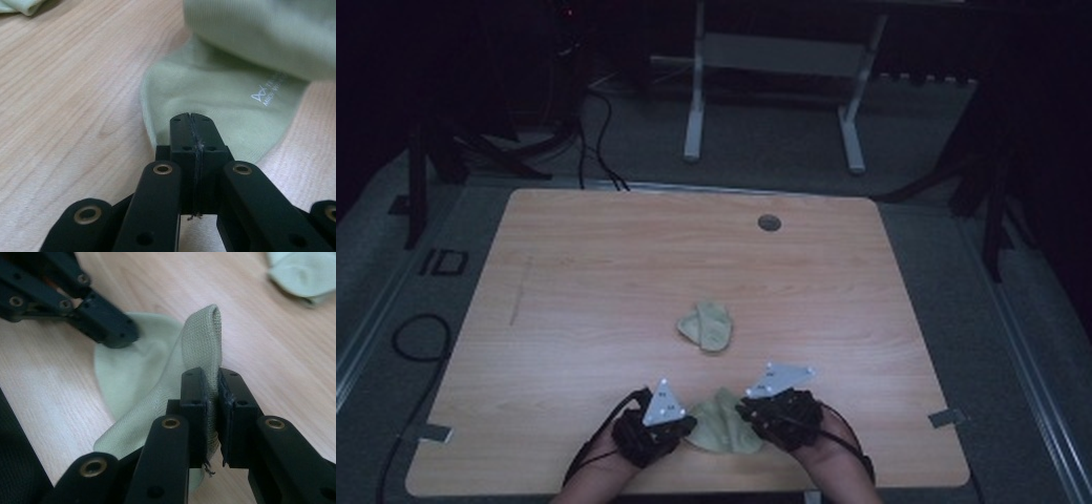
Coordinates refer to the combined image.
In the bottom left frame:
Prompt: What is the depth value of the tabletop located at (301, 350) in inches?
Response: 6.5 in.

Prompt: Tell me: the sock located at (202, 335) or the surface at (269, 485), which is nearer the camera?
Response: The surface at (269, 485).

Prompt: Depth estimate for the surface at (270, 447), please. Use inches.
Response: 2.3 in.

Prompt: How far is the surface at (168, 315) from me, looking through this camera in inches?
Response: 7.2 in.

